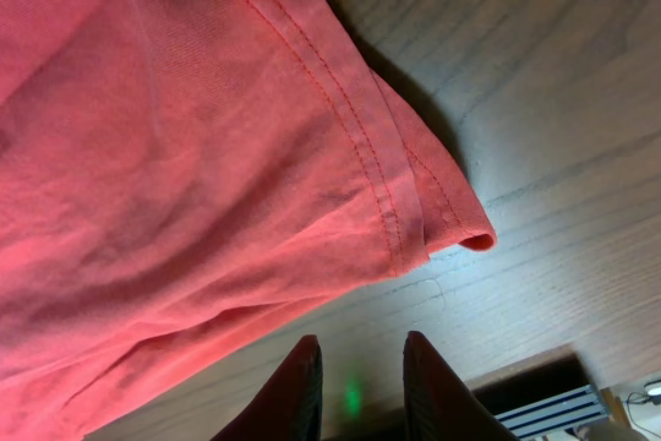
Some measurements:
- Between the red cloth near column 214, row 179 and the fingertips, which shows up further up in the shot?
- The red cloth near column 214, row 179 is further up in the shot.
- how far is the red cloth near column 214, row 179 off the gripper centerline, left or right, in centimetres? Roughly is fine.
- About 6 cm to the left.
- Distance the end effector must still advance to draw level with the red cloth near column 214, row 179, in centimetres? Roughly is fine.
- About 9 cm along the axis.
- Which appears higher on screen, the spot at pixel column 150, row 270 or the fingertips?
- In the image, the spot at pixel column 150, row 270 appears higher than the fingertips.
